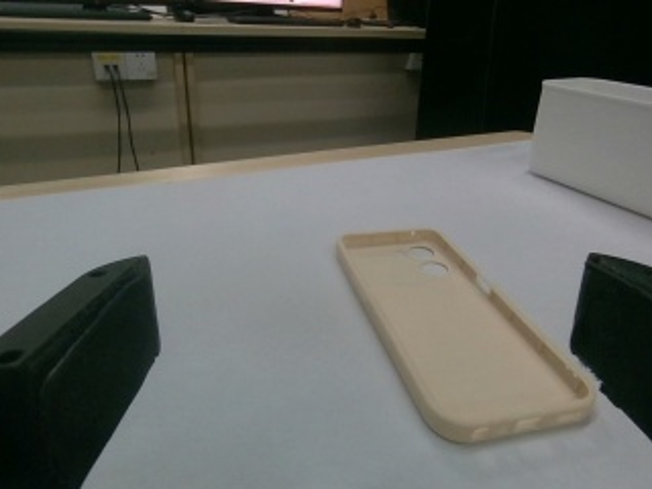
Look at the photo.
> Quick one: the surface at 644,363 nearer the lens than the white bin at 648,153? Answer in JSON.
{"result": true}
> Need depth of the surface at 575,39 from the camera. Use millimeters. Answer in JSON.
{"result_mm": 1177}
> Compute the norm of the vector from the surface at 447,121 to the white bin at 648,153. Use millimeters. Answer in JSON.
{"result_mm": 1129}
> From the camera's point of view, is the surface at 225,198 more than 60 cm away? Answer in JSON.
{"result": false}
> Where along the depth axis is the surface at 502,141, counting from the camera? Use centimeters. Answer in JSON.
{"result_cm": 66.5}
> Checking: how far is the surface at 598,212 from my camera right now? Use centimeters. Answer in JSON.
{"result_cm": 40.2}
